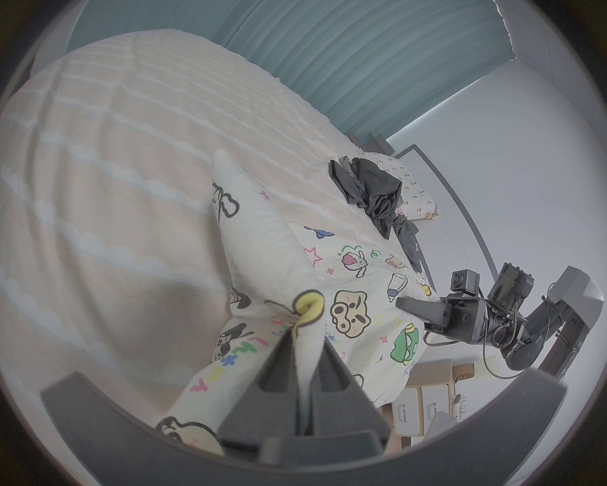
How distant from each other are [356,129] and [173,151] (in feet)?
6.075

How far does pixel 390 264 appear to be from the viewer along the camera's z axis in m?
0.209

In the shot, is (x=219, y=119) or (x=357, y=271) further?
(x=219, y=119)

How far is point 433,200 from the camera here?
39.75 inches

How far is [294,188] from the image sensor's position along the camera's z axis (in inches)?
11.13

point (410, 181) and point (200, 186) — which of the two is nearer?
point (200, 186)

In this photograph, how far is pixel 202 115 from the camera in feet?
0.666

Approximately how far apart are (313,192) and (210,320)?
28.1cm

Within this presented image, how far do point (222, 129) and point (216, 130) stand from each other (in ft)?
0.053

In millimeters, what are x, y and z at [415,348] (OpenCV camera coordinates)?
(122, 113, 135)

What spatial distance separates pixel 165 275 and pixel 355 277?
18.1 centimetres

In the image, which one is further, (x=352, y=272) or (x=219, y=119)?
(x=219, y=119)

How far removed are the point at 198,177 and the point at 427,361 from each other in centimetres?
154.8

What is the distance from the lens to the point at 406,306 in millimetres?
165

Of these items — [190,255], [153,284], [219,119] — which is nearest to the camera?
[153,284]

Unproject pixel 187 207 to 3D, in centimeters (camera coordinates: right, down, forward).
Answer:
(-11.4, -3.6, 14.0)

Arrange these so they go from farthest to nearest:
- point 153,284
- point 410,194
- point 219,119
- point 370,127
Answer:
1. point 370,127
2. point 410,194
3. point 219,119
4. point 153,284

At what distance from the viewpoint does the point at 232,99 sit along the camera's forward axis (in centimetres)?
29.0

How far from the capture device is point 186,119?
0.583 feet

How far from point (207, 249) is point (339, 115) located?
1.680 meters

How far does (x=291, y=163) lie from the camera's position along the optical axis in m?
0.319

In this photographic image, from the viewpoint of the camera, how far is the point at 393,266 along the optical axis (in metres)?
0.204

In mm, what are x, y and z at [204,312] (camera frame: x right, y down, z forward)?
(-79, 56, 114)
